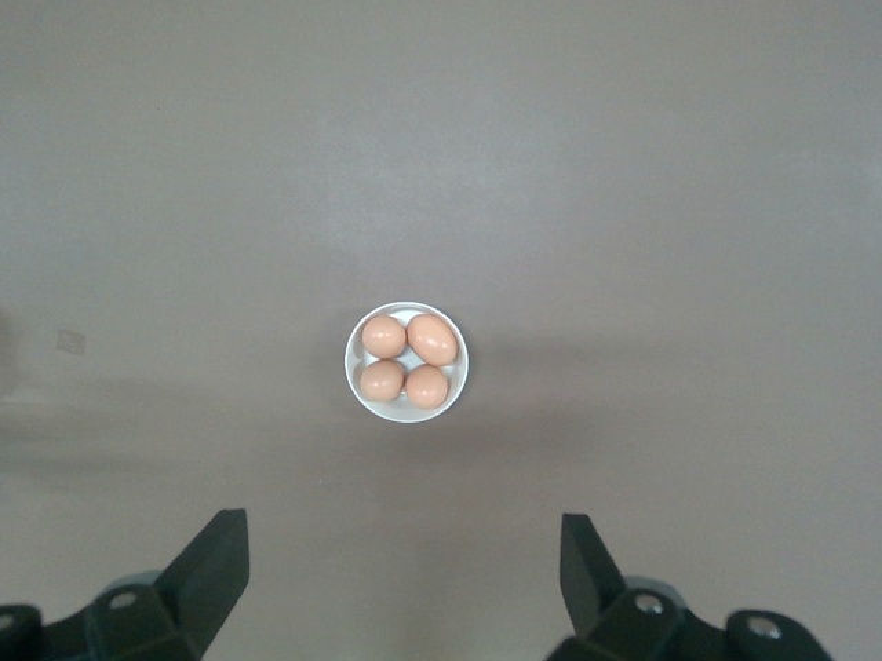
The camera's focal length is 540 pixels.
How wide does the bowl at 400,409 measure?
approx. 121 mm

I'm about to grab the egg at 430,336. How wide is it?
approx. 56 mm

